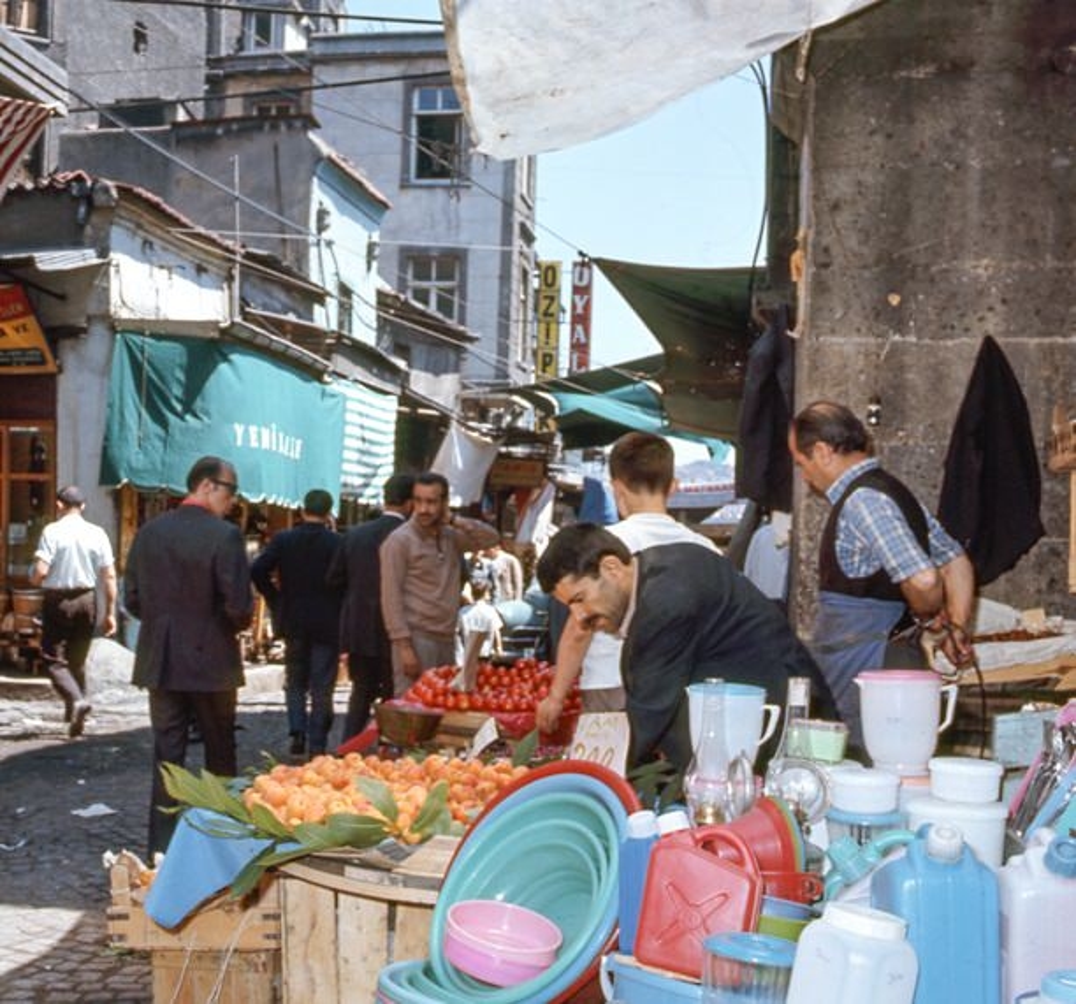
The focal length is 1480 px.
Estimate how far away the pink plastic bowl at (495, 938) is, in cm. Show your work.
Edges: (443, 943), (562, 943)
Physical size across the line of sight: about 25.9 cm
Apparent size = 562 - 443 = 119 px
Distance from the camera = focal length * physical size / apparent size = 1480 * 25.9 / 119 = 322.1 cm
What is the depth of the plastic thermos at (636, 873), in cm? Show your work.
Edges: (650, 810), (619, 949)
Physical size across the line of sight: about 28.2 cm
Apparent size = sqrt((650 - 619)^2 + (949 - 810)^2) = 142 px
Distance from the camera = focal length * physical size / apparent size = 1480 * 28.2 / 142 = 293.9 cm
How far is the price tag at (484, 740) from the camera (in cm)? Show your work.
Edges: (495, 718), (467, 759)
Physical size across the line of sight: about 19.8 cm
Apparent size = sqrt((495 - 467)^2 + (759 - 718)^2) = 50 px
Distance from the camera = focal length * physical size / apparent size = 1480 * 19.8 / 50 = 586.1 cm
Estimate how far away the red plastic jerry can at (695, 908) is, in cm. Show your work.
Edges: (697, 828), (697, 980)
Physical size across the line of sight: about 27.5 cm
Apparent size = 980 - 828 = 152 px
Distance from the camera = focal length * physical size / apparent size = 1480 * 27.5 / 152 = 267.8 cm
